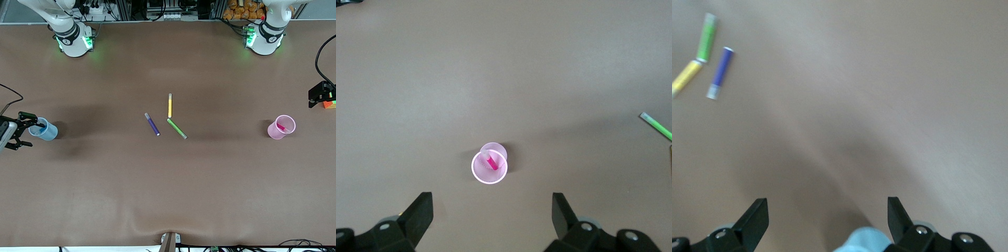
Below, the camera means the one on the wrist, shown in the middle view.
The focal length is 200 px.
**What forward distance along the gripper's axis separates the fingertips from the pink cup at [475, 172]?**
35.1 centimeters

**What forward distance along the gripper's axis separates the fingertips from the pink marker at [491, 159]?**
36.3 centimeters

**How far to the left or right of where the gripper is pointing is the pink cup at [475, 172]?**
Left 6.7 centimeters

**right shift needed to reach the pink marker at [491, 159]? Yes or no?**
No

